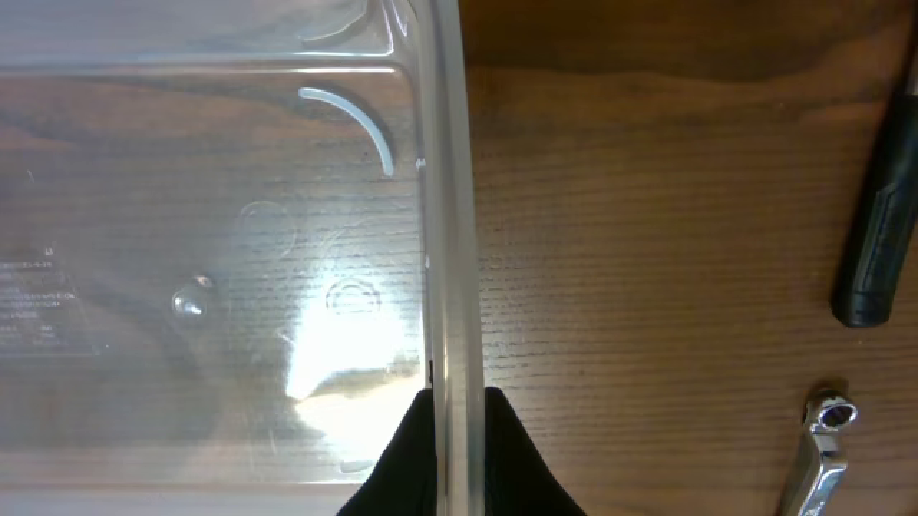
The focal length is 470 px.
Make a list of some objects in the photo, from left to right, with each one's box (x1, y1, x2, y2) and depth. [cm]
1. silver metal wrench: [779, 390, 858, 516]; 19.2 cm
2. black handle tool: [831, 63, 918, 328]; 15.9 cm

